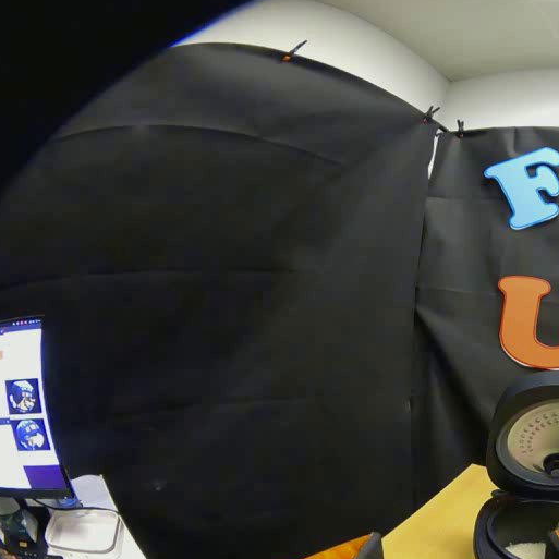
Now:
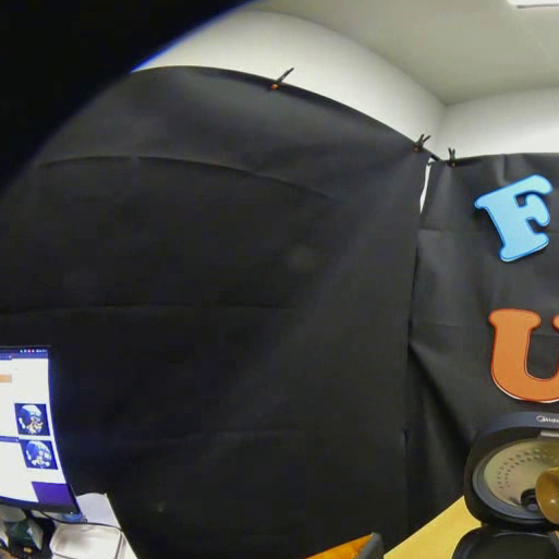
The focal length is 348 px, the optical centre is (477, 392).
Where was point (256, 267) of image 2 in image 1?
[262, 231]
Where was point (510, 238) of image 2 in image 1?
[520, 206]
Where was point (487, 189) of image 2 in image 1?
[497, 159]
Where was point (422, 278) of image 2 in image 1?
[429, 245]
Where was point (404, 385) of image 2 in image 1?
[411, 353]
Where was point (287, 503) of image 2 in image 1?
[291, 477]
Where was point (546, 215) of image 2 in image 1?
[557, 186]
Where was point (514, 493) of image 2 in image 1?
[537, 458]
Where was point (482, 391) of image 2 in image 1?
[490, 358]
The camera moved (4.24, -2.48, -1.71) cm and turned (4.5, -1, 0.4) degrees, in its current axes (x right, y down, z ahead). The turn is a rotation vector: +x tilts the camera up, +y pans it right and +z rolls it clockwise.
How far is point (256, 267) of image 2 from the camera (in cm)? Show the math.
Same point in image 1: (262, 231)
Lens distortion: too large to triangulate
Estimated depth ≈ 61.5 cm
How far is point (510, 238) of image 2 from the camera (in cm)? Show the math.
Same point in image 1: (520, 206)
Lens distortion: too large to triangulate
Estimated depth ≈ 99.6 cm
